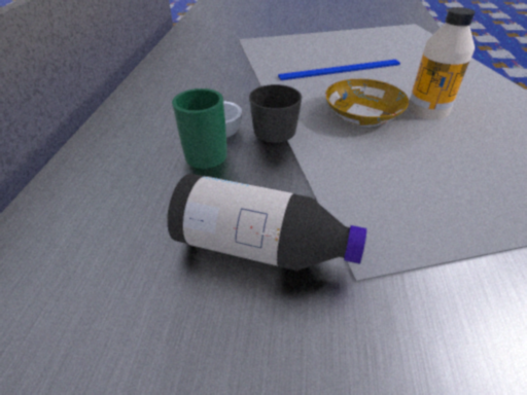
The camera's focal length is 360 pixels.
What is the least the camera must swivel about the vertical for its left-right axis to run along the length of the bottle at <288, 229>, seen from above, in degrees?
17
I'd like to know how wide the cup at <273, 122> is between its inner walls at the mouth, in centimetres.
6.2
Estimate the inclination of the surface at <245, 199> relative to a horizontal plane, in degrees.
8
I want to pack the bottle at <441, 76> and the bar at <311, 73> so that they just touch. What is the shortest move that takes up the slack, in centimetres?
12.1
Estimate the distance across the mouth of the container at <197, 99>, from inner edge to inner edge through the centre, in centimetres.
4.7
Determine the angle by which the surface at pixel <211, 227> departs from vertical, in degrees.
27
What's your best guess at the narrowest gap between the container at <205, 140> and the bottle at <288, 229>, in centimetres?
6.9
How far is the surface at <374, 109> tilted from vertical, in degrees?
90
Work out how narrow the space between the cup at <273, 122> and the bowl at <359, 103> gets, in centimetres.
4.5
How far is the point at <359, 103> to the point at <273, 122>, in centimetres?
15.8
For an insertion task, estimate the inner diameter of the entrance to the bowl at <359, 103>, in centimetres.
10.8
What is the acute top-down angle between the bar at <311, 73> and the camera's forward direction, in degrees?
75
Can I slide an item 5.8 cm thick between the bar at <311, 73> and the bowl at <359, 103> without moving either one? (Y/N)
Y.
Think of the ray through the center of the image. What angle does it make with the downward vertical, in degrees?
47
